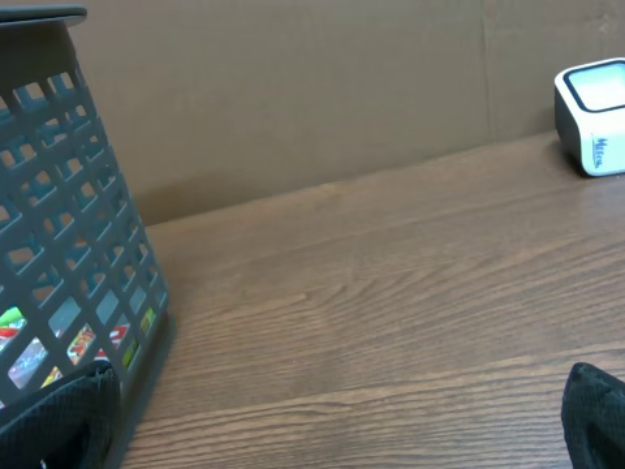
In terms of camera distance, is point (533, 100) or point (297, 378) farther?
point (533, 100)

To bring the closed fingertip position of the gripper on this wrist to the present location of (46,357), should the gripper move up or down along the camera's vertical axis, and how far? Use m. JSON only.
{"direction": "down", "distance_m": 0.033}

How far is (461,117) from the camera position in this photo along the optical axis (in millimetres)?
578

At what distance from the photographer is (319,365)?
329 mm

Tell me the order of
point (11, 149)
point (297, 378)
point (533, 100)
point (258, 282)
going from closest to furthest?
point (11, 149) < point (297, 378) < point (258, 282) < point (533, 100)

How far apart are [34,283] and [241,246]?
0.996 ft

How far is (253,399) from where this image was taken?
0.320m

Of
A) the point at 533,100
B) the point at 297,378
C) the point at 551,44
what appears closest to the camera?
the point at 297,378

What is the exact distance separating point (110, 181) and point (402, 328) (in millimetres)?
257

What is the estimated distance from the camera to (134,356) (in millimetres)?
328

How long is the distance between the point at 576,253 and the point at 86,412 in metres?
0.379

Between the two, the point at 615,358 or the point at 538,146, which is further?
the point at 538,146

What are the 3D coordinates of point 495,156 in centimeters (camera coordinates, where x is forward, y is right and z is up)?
(54.7, 24.3, 10.3)

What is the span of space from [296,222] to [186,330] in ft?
0.656

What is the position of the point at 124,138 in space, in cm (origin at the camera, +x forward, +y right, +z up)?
(64.9, -28.1, 14.4)

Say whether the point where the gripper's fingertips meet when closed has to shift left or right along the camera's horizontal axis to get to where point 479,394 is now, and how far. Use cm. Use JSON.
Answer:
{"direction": "right", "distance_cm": 10.3}

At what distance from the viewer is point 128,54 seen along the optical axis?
1.930 ft

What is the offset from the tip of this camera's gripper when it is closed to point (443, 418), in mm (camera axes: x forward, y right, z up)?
(165, 78, -82)

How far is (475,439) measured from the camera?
0.242 m

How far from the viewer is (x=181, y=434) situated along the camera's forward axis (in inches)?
12.26

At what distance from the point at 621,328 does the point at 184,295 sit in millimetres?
406

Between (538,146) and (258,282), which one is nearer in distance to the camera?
(258,282)

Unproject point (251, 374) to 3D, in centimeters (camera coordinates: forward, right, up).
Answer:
(34.3, -4.8, -11.3)

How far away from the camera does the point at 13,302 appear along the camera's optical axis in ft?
0.734

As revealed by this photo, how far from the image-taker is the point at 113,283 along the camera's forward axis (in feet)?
1.035

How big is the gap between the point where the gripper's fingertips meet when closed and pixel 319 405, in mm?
219

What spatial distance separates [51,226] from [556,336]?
0.340m
